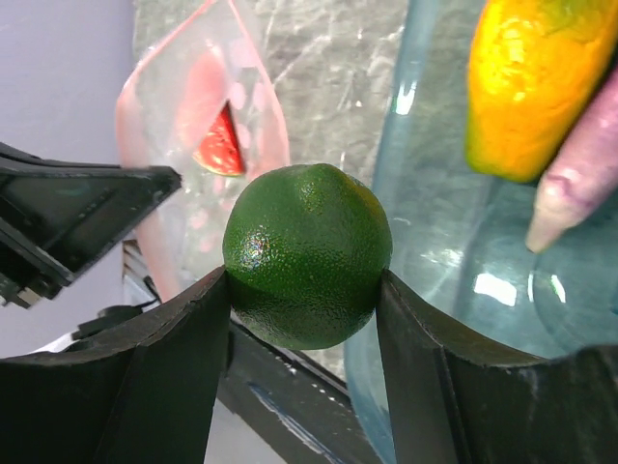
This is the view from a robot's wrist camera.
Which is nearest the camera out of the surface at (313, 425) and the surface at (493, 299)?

The surface at (493, 299).

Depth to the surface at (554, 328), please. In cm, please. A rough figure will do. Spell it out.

Twenty-three centimetres.

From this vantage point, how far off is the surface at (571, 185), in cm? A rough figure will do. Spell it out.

Eighteen centimetres.

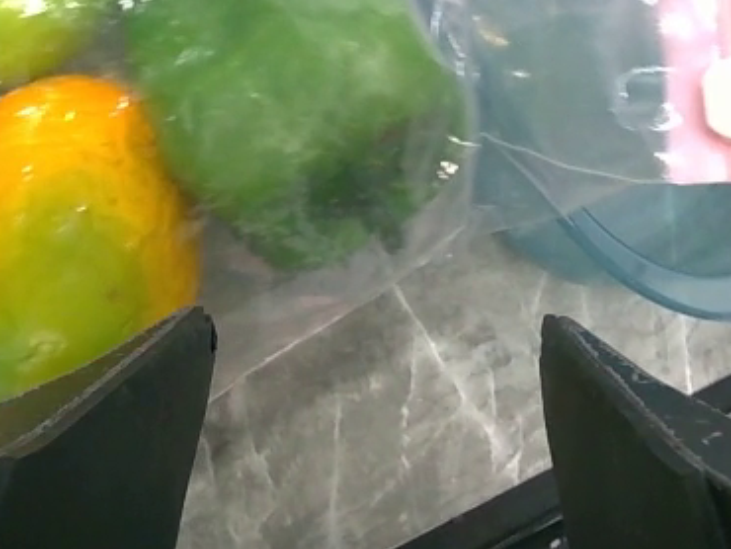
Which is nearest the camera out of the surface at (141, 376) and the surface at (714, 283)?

The surface at (141, 376).

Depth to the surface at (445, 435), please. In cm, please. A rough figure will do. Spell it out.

Twenty-seven centimetres.

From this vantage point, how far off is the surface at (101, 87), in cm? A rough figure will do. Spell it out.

Seventeen centimetres.

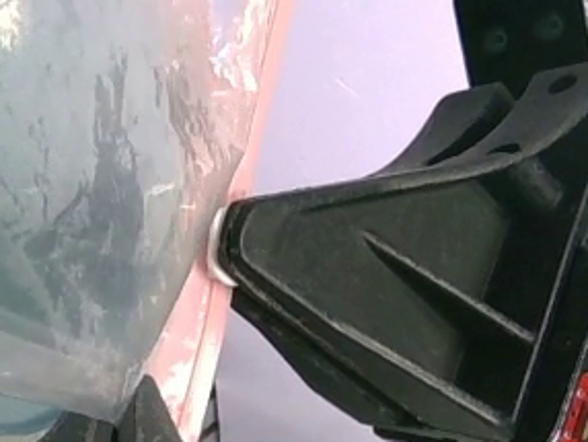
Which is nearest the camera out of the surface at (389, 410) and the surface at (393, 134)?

The surface at (389, 410).

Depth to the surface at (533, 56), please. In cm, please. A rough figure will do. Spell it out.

Twenty-seven centimetres.

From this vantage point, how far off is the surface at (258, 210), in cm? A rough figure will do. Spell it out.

Sixteen centimetres.

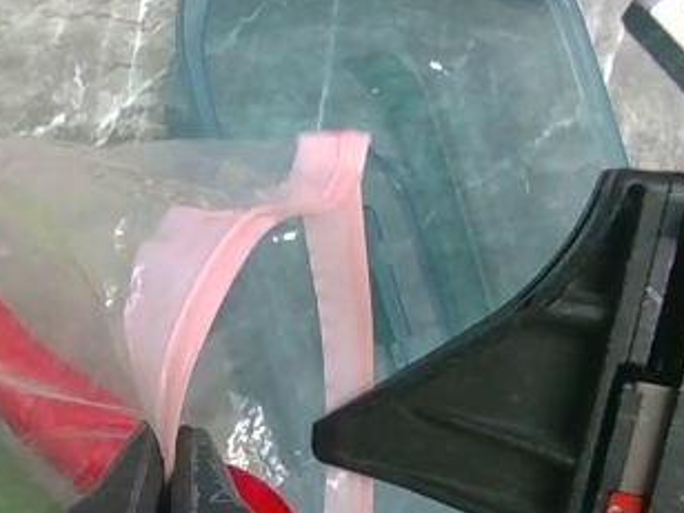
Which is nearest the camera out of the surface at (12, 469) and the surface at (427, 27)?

The surface at (12, 469).

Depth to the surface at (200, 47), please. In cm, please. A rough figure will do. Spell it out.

Thirty-three centimetres.

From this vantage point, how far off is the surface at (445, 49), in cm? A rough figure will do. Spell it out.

Fifty-three centimetres.

